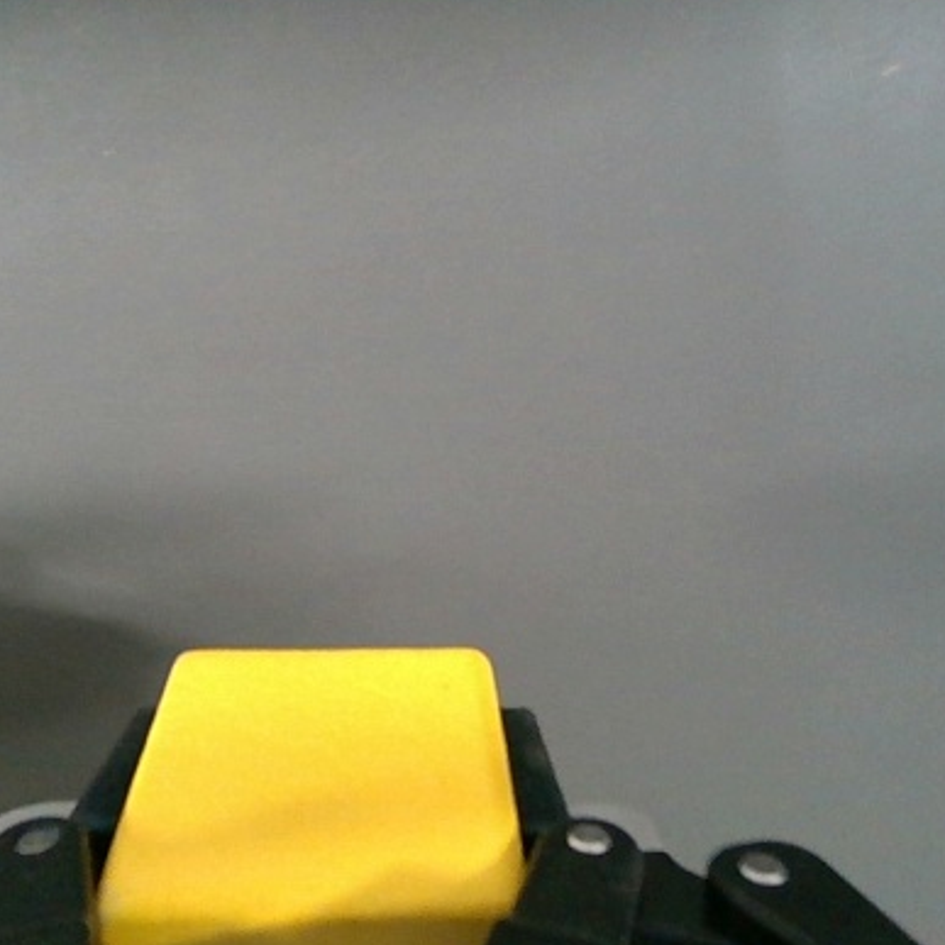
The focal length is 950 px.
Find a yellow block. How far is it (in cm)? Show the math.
Location: (318, 848)
Edge pixels: (118, 833), (516, 833)
Span in pixels = 516 - 118 = 398 px
True span ≈ 4.8 cm
Distance from the camera = focal length · true span / span in pixels = 950 · 4.8 / 398 = 11.5 cm
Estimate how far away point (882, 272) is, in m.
0.486
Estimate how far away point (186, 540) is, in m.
0.545
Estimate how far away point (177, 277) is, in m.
0.509
